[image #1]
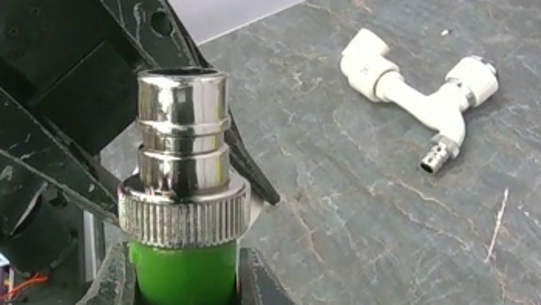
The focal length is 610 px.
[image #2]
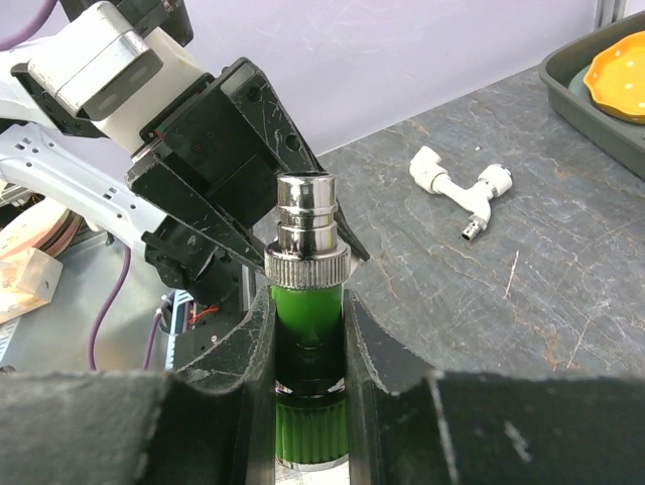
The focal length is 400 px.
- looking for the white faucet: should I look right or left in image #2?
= right
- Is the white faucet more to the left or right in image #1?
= right
